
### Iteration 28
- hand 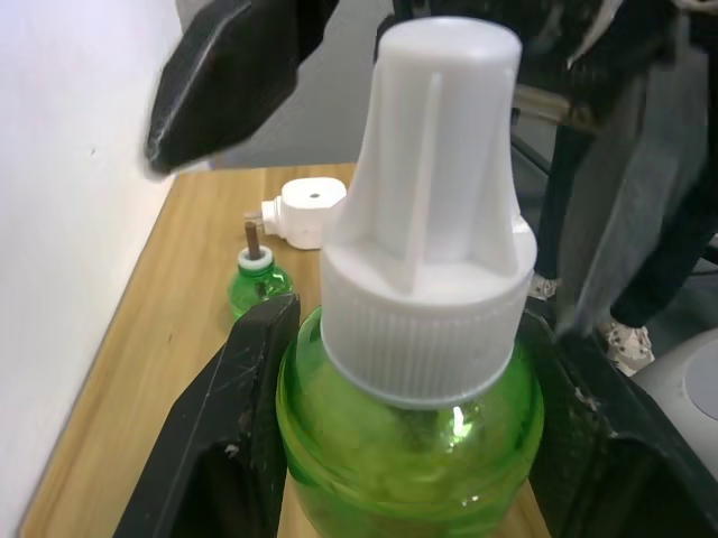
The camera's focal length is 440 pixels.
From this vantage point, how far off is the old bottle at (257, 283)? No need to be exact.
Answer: Approx. 11 inches
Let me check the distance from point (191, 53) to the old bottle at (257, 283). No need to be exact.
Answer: Approx. 9 inches
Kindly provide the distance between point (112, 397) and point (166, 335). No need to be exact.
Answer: Approx. 2 inches

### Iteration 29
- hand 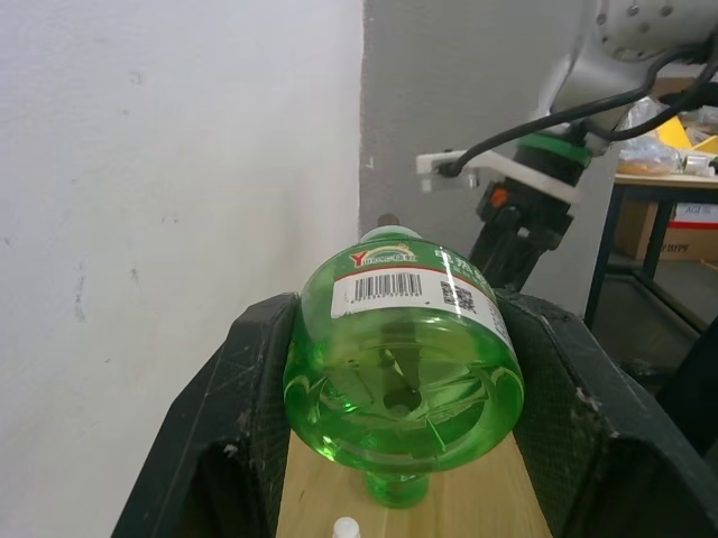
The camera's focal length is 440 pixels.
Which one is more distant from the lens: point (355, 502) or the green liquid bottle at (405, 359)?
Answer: Point (355, 502)
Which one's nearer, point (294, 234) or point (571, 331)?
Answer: Point (571, 331)
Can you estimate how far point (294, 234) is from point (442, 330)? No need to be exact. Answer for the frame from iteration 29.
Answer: Approx. 12 inches
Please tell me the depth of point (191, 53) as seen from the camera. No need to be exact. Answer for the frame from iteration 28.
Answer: Approx. 3 inches
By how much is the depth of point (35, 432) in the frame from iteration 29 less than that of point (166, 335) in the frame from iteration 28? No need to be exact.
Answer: 6 inches
